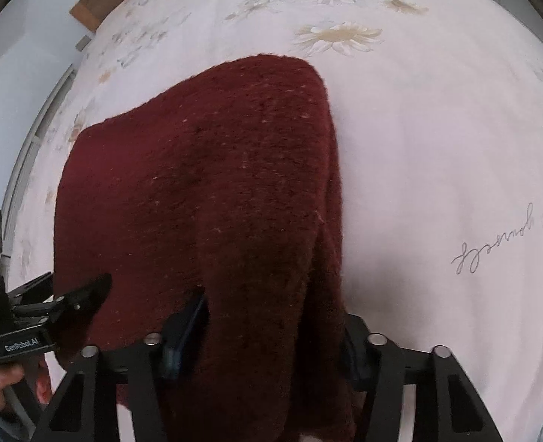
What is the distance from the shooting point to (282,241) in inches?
3.36

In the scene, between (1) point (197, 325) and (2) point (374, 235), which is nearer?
(1) point (197, 325)

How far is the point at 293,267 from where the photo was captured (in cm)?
8.3

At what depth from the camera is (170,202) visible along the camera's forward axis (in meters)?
0.121

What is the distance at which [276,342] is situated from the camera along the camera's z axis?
77 millimetres

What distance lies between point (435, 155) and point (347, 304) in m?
0.104

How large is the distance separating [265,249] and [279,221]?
0.038ft

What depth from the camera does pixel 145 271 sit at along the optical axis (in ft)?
0.406

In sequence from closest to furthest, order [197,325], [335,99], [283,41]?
1. [197,325]
2. [335,99]
3. [283,41]

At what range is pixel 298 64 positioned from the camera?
110 millimetres

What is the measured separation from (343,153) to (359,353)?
0.111m

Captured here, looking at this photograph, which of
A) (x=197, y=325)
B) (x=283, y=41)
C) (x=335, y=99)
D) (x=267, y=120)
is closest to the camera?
(x=197, y=325)

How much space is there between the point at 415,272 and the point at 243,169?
101 mm

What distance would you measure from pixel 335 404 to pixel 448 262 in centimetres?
9.2

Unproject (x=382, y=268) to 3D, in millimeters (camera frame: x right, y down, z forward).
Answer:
(59, 24, 110)

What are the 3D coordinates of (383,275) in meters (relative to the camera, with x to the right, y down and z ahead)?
(0.059, 0.028, 0.109)

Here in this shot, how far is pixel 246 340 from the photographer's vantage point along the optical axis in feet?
0.254

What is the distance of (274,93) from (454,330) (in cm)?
15.9

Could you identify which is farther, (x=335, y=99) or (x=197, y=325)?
(x=335, y=99)

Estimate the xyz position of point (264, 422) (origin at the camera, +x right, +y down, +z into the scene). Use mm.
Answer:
(-2, 76, 63)

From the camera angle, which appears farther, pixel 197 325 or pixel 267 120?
pixel 267 120

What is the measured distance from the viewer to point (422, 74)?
126 mm

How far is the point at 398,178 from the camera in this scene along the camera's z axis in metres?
0.118
